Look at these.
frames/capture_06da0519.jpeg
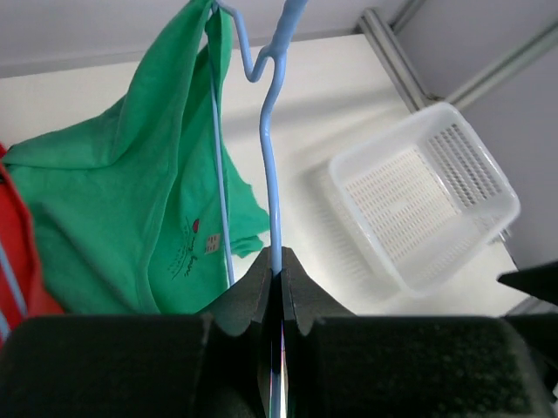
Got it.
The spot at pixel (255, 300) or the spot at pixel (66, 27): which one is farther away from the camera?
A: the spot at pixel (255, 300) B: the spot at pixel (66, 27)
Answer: B: the spot at pixel (66, 27)
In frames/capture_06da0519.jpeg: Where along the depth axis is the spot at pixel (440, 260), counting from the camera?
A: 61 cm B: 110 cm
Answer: A: 61 cm
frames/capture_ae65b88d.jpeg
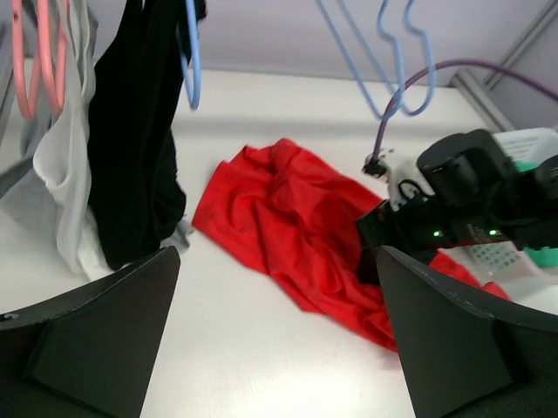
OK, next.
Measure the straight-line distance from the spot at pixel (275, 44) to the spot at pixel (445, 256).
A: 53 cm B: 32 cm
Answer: A: 53 cm
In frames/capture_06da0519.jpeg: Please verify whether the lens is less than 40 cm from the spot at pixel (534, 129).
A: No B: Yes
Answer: A: No
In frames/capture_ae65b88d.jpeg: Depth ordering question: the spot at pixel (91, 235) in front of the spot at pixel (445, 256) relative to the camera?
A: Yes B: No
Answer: A: Yes
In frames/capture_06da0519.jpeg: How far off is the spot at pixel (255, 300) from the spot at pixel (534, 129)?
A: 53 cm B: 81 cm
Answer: B: 81 cm
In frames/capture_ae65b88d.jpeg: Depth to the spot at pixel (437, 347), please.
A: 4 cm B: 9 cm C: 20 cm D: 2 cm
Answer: B: 9 cm
